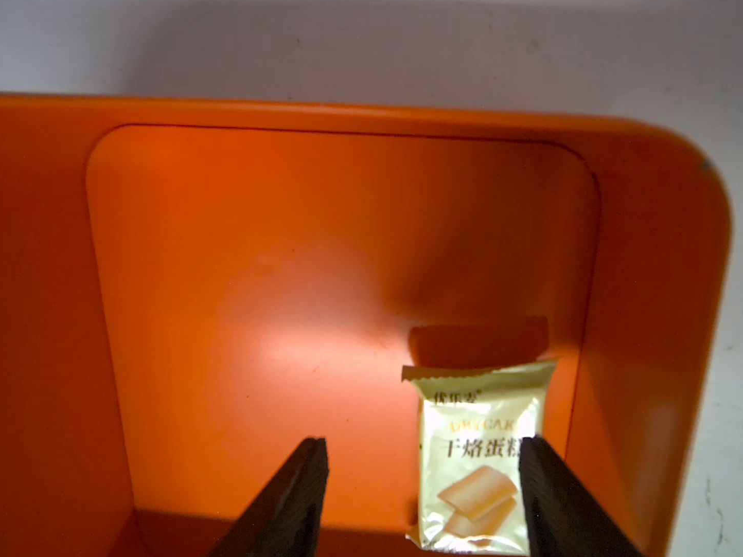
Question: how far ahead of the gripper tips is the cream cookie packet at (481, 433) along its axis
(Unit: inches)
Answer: 0.8 inches.

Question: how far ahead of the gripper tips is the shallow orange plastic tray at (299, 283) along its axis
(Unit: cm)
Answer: 4.8 centimeters.

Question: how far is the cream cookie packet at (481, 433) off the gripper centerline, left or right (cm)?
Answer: Right 2.1 centimeters.

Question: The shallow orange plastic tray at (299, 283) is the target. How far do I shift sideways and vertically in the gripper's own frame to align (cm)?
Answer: Left 4.6 centimeters, up 2.3 centimeters.

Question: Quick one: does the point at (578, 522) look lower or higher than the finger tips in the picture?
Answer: Lower.

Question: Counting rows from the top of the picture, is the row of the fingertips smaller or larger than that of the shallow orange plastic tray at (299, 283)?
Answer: Larger.

